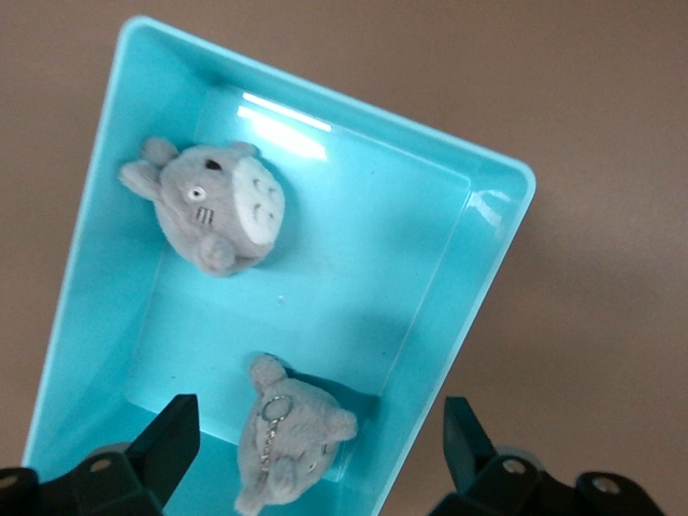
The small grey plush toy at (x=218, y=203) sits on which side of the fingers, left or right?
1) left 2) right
1
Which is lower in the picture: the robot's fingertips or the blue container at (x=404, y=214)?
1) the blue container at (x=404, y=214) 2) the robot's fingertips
2
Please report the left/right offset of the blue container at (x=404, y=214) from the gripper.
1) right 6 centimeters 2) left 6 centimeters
1
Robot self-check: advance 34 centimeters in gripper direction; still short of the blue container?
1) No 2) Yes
1
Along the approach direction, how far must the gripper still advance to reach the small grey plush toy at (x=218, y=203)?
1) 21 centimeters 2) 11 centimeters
2
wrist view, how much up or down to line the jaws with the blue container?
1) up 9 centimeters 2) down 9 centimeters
1
